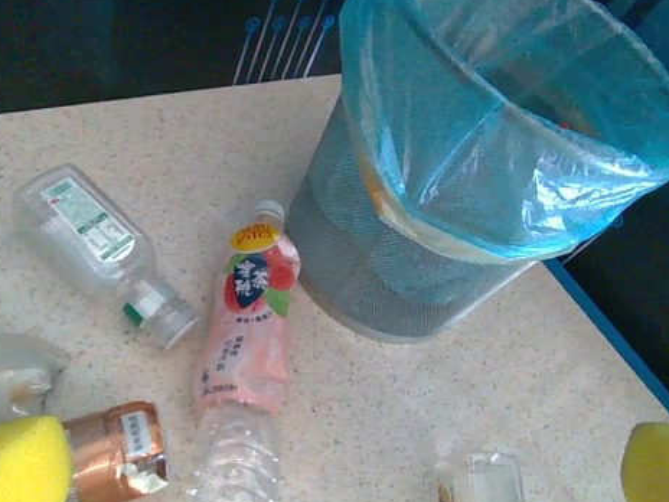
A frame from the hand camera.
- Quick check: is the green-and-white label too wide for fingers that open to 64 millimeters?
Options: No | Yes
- No
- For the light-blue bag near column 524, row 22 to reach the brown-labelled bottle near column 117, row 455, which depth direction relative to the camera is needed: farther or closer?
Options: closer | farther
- closer
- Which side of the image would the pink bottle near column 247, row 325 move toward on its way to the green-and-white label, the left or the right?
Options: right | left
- left
